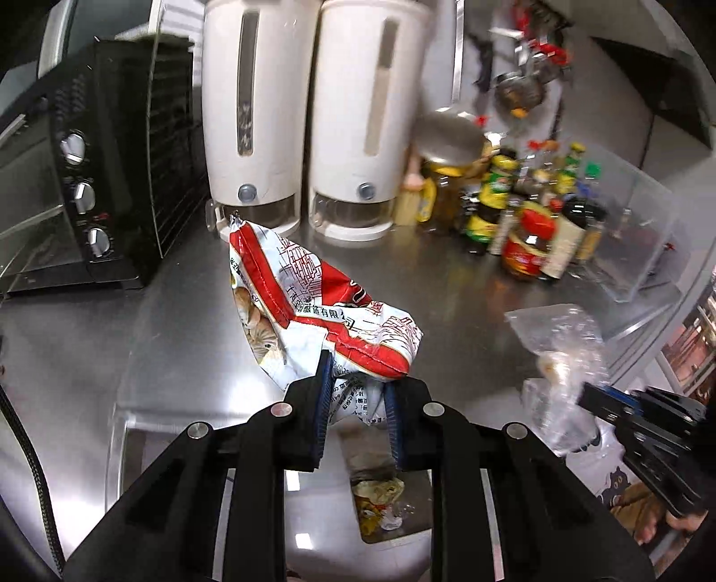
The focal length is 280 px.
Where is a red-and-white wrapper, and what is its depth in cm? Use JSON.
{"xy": [299, 308], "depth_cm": 11.5}
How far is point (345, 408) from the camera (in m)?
0.10
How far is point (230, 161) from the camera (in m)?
0.32
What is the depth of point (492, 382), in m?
0.28
